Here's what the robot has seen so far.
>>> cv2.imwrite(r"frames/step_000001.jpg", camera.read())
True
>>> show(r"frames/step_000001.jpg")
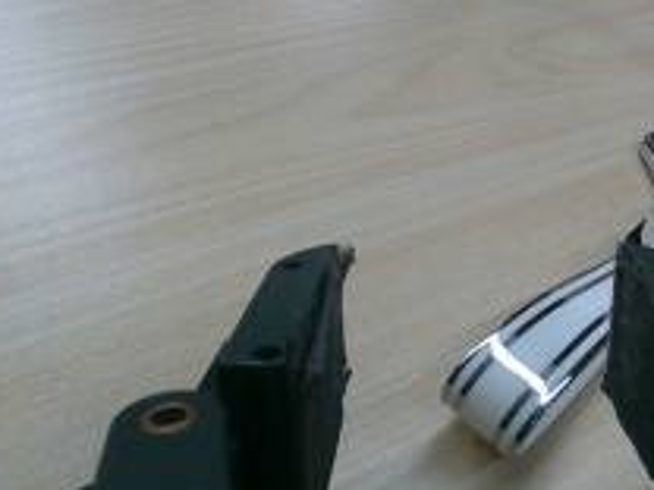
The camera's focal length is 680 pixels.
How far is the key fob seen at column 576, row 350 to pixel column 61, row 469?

~0.097 m

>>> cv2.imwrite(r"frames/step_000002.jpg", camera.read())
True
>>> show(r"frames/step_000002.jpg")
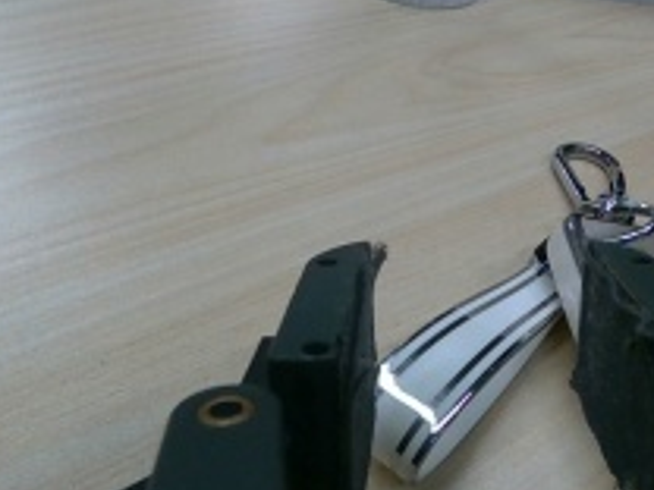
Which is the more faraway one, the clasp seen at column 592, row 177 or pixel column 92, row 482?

the clasp seen at column 592, row 177

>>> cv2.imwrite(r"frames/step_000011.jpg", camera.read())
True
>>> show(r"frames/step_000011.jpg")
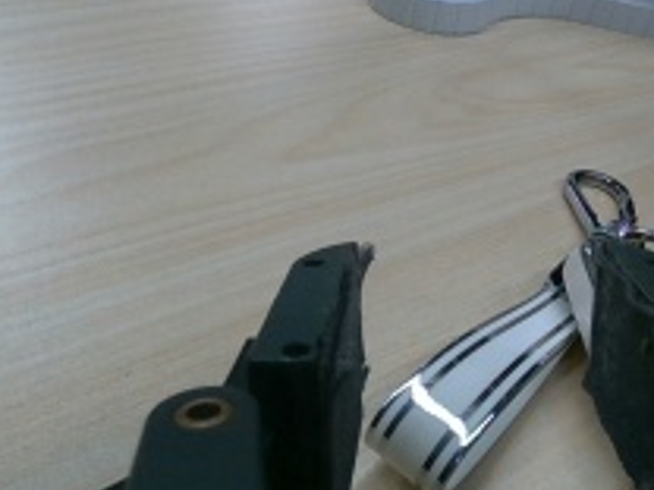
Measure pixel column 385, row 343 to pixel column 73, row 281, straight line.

~0.075 m

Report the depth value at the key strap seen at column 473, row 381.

~0.131 m

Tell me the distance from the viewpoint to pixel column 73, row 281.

~0.171 m

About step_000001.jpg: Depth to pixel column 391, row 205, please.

~0.184 m

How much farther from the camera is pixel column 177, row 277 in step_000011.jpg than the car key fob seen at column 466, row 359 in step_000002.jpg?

0.044 m

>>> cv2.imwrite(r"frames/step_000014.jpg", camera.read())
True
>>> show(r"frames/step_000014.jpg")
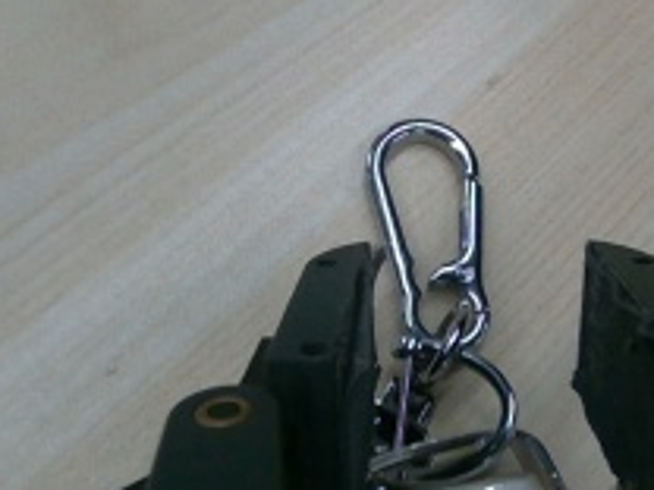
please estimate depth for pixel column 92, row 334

~0.125 m

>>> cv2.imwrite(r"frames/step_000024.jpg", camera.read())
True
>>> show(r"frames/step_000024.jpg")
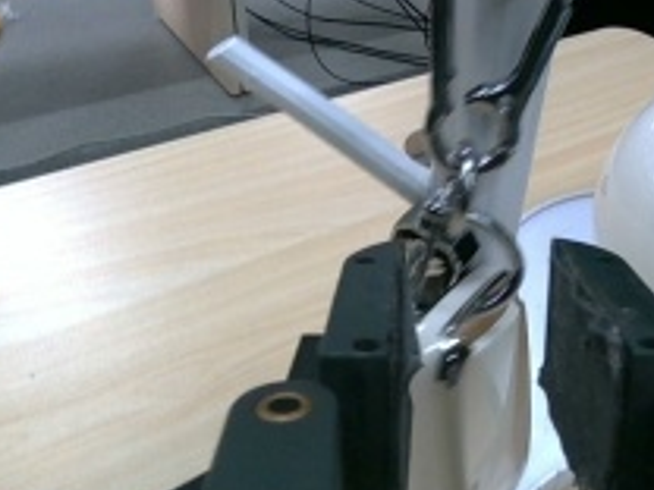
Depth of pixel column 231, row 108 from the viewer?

~1.832 m

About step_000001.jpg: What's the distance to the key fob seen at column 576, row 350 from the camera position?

~0.127 m

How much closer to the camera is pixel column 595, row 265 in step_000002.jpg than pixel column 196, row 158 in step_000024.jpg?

0.310 m

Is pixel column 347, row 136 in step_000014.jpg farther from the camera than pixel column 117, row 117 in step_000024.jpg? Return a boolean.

false

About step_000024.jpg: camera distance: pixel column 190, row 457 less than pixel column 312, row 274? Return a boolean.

true

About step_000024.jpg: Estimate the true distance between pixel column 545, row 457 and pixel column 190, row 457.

~0.127 m

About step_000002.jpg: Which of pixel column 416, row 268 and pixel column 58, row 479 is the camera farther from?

pixel column 416, row 268

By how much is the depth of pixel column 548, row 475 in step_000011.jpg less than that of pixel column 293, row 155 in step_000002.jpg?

0.072 m

